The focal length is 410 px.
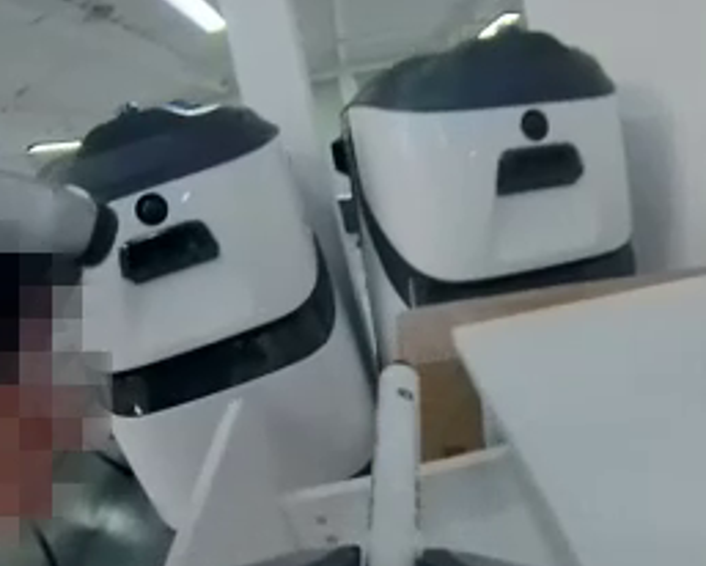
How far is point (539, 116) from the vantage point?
0.637 m

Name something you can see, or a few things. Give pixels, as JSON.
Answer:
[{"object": "pen", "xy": [391, 454]}]

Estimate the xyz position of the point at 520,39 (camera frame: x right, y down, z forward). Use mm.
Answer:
(267, -415, 621)

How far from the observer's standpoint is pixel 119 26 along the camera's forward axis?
3031mm

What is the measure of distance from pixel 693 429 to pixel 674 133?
81.5 centimetres

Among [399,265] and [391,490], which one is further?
[399,265]

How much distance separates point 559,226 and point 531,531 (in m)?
0.537

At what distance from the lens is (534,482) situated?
0.566 feet

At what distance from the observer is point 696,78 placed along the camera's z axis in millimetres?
599

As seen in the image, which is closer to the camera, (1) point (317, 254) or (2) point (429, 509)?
(2) point (429, 509)

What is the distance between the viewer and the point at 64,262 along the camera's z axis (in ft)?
0.437

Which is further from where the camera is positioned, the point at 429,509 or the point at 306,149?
the point at 306,149

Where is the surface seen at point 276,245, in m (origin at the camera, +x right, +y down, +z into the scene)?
(-0.141, -0.069, 0.762)

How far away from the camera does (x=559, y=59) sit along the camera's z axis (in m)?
0.629

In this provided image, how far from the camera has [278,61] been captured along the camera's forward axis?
4.229ft

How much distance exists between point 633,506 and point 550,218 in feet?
2.065

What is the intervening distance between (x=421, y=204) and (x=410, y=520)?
25.27 inches

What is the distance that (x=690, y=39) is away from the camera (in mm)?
586
